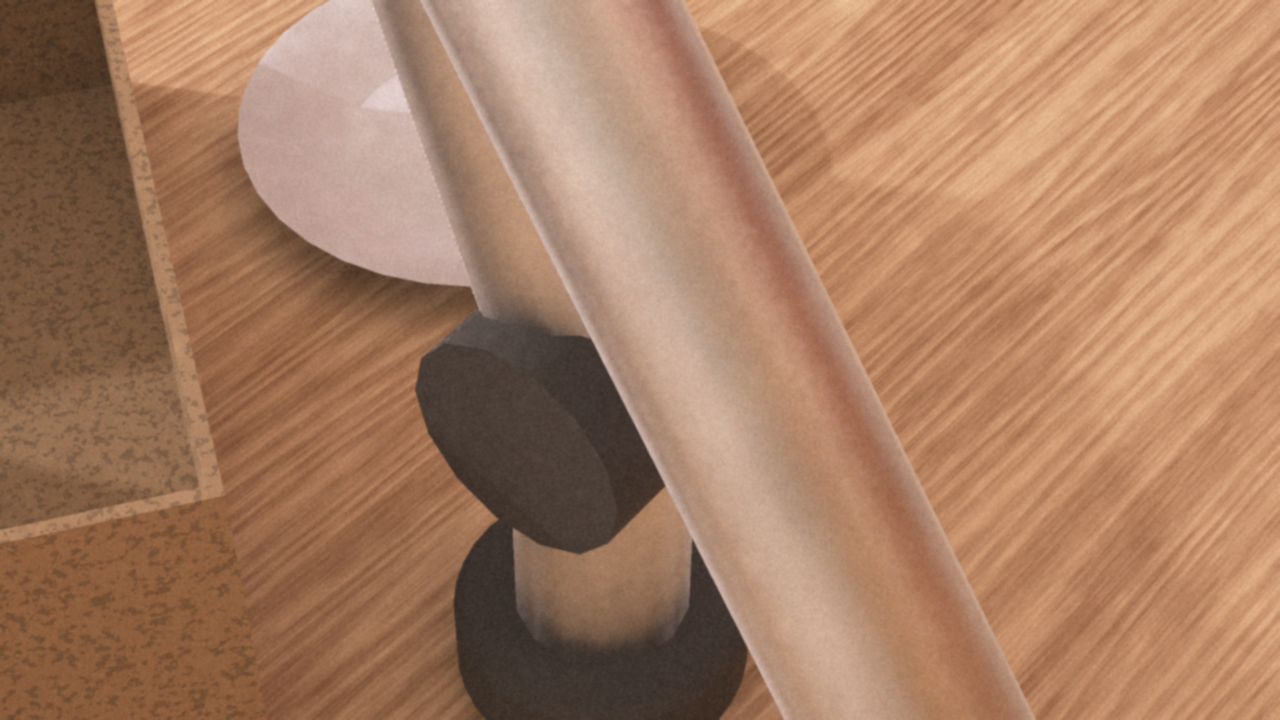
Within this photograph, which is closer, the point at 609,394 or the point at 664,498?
the point at 609,394

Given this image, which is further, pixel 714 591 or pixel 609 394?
pixel 714 591

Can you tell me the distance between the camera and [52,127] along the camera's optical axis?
1.033 metres

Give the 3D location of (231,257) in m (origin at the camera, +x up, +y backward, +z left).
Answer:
(0.044, -0.983, 0.174)

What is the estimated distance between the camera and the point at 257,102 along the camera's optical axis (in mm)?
1021

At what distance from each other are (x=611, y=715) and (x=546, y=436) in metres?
0.139

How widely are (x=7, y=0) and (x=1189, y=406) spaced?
53.3cm

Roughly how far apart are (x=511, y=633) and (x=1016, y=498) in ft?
0.708

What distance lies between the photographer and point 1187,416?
0.928 m

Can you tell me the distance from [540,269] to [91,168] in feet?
1.330

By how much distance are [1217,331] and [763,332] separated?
1.384 ft

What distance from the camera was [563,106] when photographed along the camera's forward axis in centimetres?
58.4

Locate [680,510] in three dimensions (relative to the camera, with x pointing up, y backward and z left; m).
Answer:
(-0.041, -0.626, -0.011)

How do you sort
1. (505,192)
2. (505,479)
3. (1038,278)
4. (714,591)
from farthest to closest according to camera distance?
(1038,278) → (714,591) → (505,479) → (505,192)

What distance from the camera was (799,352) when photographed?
0.599m

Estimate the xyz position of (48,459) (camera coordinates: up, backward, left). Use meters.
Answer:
(-0.039, -0.902, 0.232)

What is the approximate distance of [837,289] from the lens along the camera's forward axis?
97.5 centimetres

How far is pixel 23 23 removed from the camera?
1.015 m

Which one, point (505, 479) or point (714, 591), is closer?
point (505, 479)

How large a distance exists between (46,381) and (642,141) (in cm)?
42.5

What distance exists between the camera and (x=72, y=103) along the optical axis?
3.427 feet

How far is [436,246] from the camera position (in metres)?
0.977

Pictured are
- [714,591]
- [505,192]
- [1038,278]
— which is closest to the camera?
[505,192]
